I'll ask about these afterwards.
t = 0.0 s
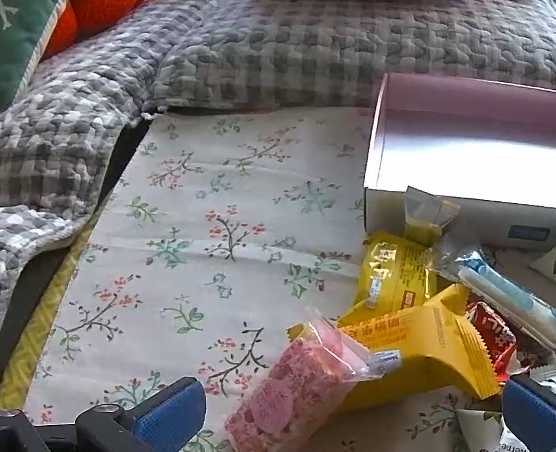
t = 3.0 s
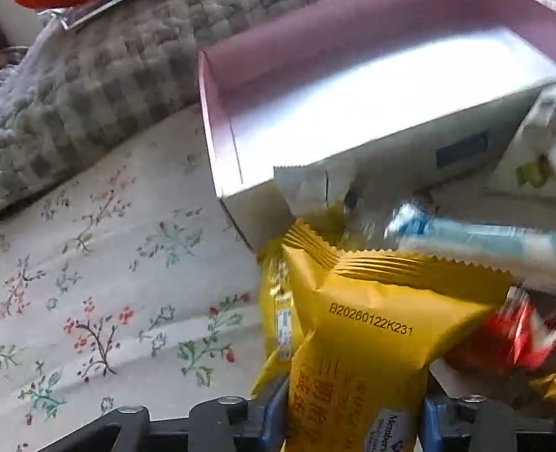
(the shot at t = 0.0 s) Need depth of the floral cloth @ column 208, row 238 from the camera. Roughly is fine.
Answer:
Approximately 356 mm
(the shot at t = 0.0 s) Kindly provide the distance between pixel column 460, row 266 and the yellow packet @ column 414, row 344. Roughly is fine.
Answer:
Approximately 82 mm
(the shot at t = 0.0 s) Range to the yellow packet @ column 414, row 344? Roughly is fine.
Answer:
Approximately 212 mm
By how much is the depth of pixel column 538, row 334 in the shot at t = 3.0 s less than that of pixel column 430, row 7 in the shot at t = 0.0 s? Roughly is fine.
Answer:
353 mm
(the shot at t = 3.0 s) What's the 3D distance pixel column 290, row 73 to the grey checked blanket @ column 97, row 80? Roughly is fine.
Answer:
Approximately 164 mm
